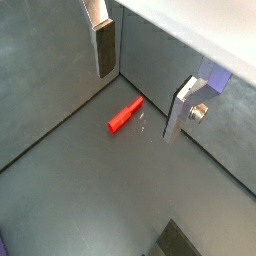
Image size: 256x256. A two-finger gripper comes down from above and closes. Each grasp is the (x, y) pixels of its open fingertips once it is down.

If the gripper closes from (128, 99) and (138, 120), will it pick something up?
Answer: Yes

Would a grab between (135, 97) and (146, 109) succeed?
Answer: No

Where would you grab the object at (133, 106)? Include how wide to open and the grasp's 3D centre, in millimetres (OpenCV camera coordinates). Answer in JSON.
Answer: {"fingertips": [[118, 108], [135, 123]], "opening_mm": 52, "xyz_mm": [5, -23, 372]}

